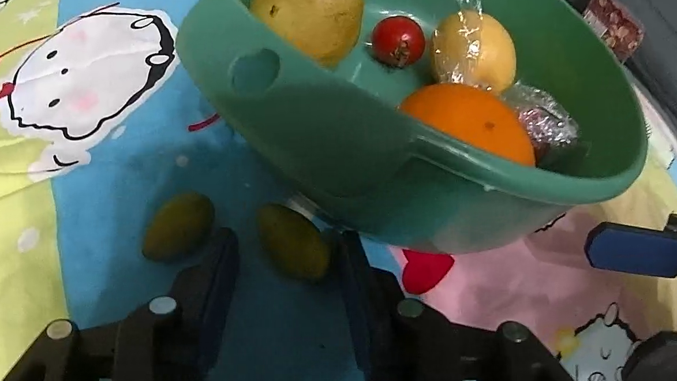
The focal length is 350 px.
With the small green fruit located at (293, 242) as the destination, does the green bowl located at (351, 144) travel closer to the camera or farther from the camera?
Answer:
farther
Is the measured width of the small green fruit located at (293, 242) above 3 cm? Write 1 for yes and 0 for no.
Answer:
0
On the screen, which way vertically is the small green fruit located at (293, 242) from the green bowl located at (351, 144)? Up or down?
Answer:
down
